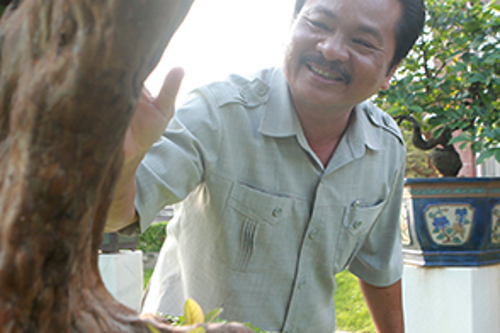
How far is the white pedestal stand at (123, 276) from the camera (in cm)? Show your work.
Edge pixels: (135, 250), (135, 311)
True size ≈ 39.1 cm
Size in the image = 311 − 250 = 61 px
Focal length ≈ 640 px
Distance from the camera = focal length × true size ÷ size in the image = 640 × 39.1 ÷ 61 = 410.2 cm
